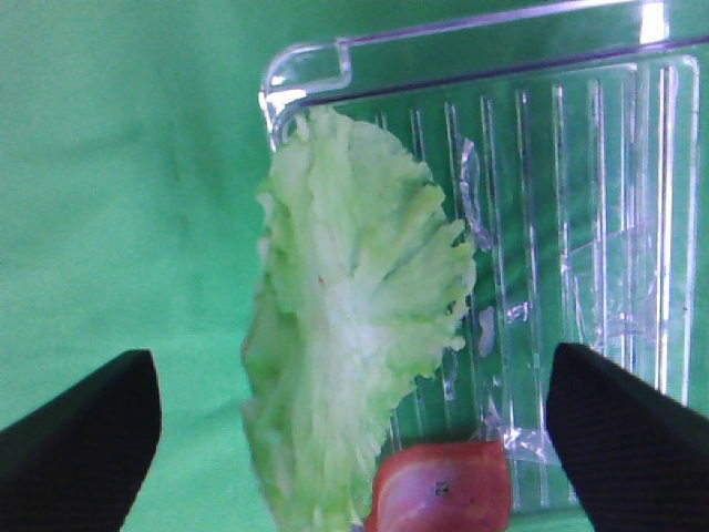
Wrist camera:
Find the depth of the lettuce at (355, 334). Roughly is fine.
Approximately 17cm.
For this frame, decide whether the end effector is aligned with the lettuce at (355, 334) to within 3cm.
yep
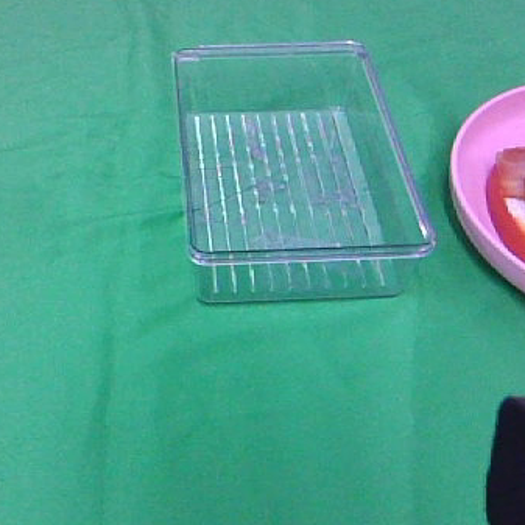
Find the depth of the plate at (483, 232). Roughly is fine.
Approximately 45cm.
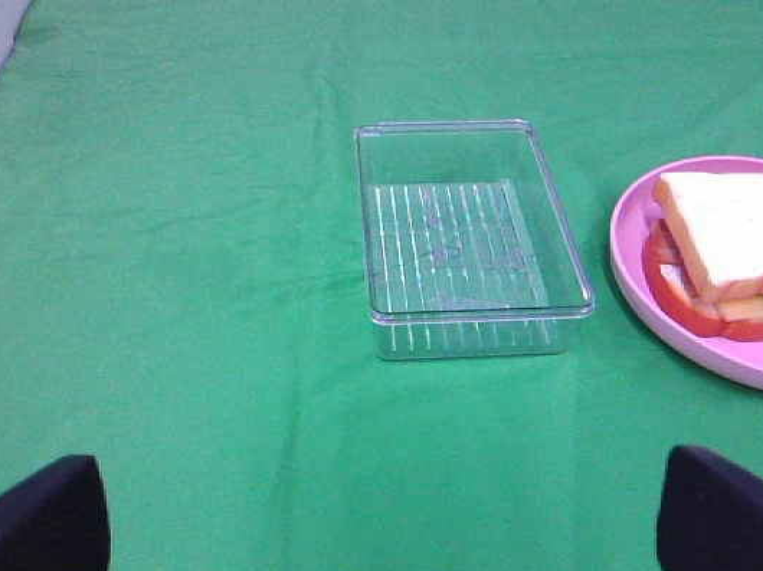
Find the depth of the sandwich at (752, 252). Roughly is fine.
Approximately 44cm.
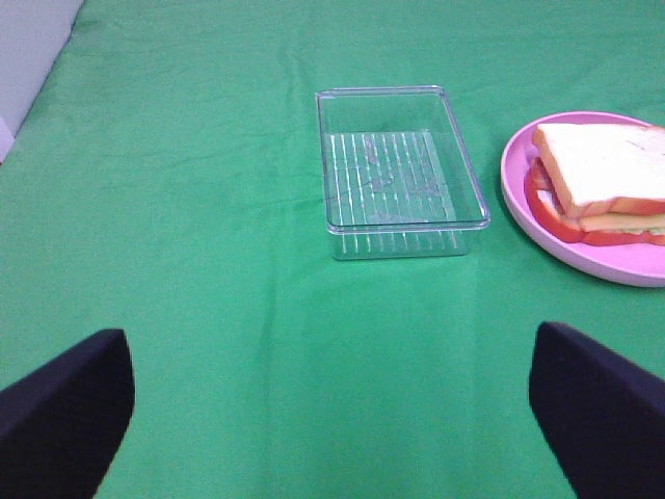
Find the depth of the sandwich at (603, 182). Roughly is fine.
Approximately 44cm.
